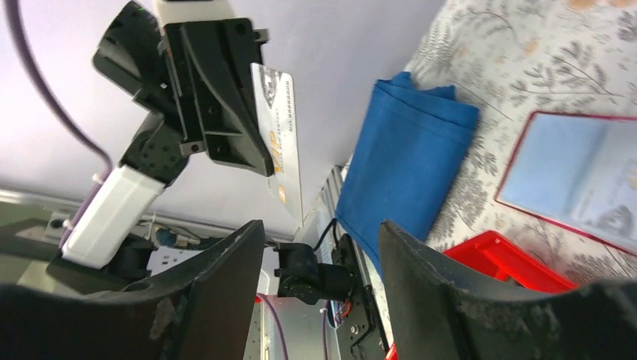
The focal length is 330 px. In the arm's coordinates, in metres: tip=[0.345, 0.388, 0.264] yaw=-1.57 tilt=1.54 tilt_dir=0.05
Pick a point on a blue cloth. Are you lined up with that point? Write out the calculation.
Blue cloth: at (418, 125)
Where the gripper would land if lowered straight down: (628, 297)
Offset right in the image ~ -0.117 m
Offset up in the image ~ 0.275 m
Image right, in the arm's axes = (cos(yaw), sin(yaw)) = (cos(-1.57), sin(-1.57)) = (0.001, -1.000)
Image up, in the arm's axes = (-sin(yaw), cos(yaw)) = (1.000, 0.001)
Move = offset right * image right + offset up * image up = -0.117 * (0.001, -1.000) + 0.275 * (1.000, 0.001) = (0.275, 0.117) m
Goal = tip + move = (0.345, 0.388) + (0.275, 0.117) = (0.620, 0.505) m
Distance to move = sqrt(0.275**2 + 0.117**2) = 0.299 m
Lined up (within 0.02 m)? 0.299 >= 0.02, so no
